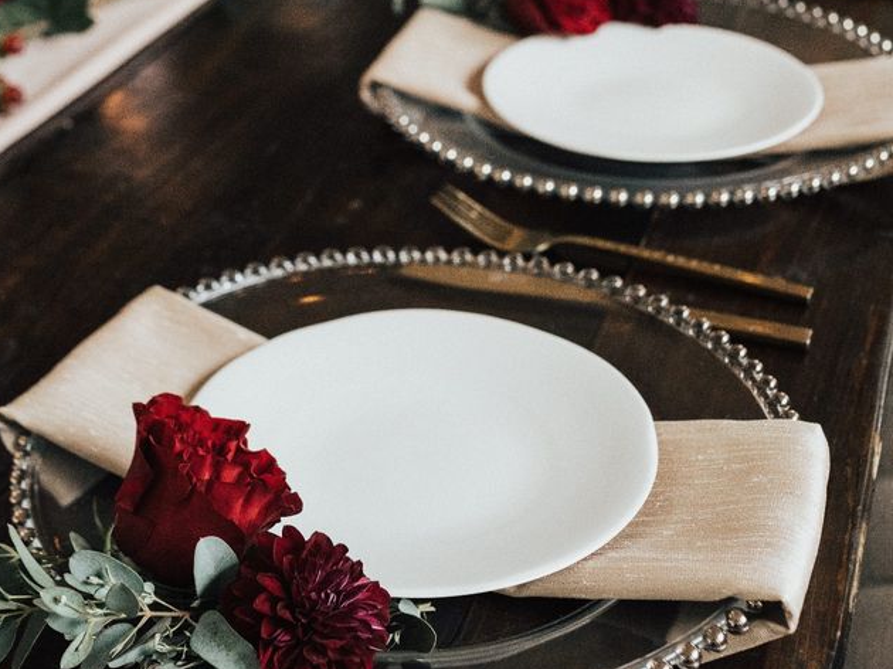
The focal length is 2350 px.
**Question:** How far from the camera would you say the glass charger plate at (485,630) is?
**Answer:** Roughly 94.8 centimeters

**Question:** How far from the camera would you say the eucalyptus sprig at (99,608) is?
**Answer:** Roughly 93.8 centimeters

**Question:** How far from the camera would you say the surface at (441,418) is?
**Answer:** Roughly 107.3 centimeters

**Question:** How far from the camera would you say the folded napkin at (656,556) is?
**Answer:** Roughly 96.3 centimeters

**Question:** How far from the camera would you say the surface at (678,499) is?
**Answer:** Roughly 100.2 centimeters

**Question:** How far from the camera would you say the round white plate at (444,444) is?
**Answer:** Roughly 105.5 centimeters

